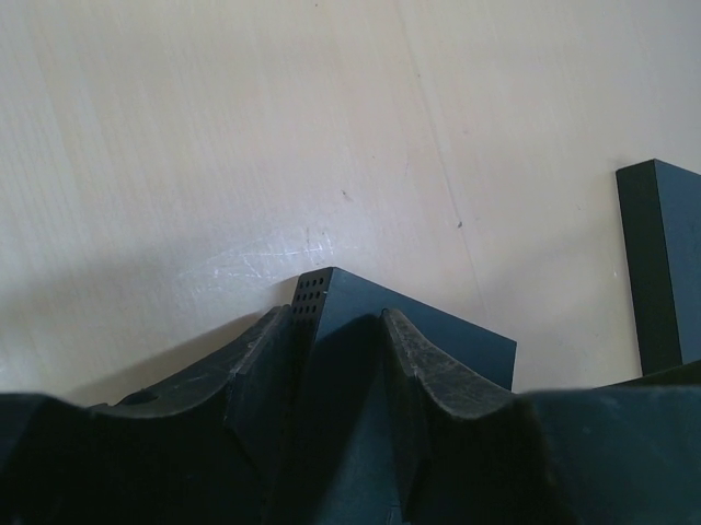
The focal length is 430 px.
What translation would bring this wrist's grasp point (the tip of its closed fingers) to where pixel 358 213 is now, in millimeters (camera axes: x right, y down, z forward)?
(8, -39, 28)

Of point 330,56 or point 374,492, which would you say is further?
point 330,56

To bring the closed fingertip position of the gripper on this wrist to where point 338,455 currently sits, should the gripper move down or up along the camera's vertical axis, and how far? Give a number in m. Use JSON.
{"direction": "down", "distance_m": 0.041}

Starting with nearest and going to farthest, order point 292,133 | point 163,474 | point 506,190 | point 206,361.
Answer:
point 163,474
point 206,361
point 292,133
point 506,190

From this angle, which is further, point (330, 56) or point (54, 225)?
point (330, 56)

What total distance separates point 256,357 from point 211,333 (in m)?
0.047

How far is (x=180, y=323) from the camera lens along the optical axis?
0.134m

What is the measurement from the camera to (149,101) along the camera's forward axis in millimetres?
137

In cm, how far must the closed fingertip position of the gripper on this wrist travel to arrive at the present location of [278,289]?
2.3

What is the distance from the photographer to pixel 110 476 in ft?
0.148

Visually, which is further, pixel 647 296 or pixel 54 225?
pixel 647 296

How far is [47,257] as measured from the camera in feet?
0.385

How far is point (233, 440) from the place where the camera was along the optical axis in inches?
3.07

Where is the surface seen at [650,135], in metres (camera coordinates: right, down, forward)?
(0.246, -0.111, 0.351)

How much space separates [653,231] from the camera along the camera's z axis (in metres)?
0.290

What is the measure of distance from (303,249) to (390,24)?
12.1 centimetres

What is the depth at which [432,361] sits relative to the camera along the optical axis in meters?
0.095

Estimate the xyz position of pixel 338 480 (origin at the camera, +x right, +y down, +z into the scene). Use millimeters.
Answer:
(-4, 65, 130)

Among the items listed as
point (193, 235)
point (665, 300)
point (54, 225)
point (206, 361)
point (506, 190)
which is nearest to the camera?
point (206, 361)

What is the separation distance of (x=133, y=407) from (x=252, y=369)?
29 millimetres

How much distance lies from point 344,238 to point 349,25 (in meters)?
0.097

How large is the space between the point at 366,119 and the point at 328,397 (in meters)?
0.118

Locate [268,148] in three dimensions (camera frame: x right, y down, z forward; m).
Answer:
(-0.031, -0.045, 0.159)

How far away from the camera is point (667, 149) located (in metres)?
0.368

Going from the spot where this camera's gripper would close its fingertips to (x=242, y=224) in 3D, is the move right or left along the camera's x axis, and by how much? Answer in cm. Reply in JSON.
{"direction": "left", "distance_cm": 3.3}

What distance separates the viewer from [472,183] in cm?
21.9

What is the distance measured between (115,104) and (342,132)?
83 millimetres
